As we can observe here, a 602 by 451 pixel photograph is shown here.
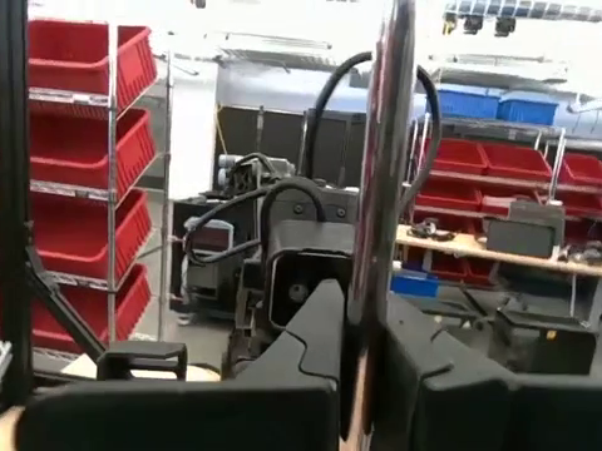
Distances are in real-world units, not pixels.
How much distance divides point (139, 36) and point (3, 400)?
1.467 meters

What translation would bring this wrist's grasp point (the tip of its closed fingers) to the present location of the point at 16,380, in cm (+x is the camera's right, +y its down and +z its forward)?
(-45.4, 22.2, 51.8)

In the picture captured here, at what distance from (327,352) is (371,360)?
1.5 cm

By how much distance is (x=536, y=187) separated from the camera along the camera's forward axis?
11.494 feet

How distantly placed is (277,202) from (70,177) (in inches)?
60.78

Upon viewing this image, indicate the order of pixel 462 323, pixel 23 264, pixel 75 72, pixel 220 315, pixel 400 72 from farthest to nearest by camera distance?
pixel 220 315, pixel 462 323, pixel 75 72, pixel 23 264, pixel 400 72

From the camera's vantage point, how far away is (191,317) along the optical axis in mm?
2914

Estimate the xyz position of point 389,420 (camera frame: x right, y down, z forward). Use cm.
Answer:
(1.6, 3.4, 7.0)

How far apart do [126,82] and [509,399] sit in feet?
5.822

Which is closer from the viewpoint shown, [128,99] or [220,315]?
[128,99]

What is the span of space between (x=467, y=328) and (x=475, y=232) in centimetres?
142.6

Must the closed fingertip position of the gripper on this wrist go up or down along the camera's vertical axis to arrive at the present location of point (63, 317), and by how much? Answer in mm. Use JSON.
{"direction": "down", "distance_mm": 117}

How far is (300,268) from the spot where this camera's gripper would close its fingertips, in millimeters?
82

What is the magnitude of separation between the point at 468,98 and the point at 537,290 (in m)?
1.686

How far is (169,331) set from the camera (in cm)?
271.2

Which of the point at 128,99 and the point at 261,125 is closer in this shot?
the point at 128,99

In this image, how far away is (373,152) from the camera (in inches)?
2.90

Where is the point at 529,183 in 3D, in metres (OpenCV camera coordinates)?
(2.004, -0.368, 3.477)

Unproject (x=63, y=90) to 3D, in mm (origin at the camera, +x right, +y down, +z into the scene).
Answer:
(-873, -496, 1485)

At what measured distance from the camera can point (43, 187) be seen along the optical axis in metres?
1.520

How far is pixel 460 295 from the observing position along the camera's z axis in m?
3.502

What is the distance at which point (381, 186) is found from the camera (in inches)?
2.91

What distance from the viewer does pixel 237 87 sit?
15.789 feet

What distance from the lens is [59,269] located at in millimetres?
1502

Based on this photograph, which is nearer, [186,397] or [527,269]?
[186,397]

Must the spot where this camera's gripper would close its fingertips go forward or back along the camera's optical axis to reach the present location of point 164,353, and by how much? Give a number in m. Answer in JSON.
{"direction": "forward", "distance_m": 0.074}

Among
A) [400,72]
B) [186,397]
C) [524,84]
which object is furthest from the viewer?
[524,84]
